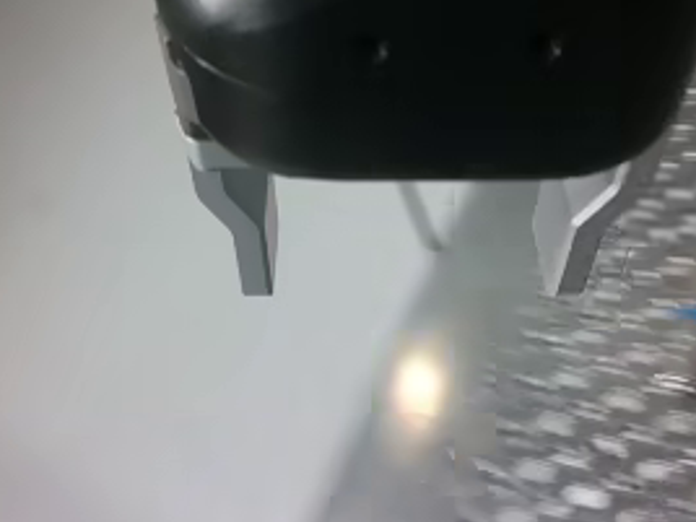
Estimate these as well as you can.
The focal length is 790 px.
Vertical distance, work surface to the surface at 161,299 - 0.0 inches.
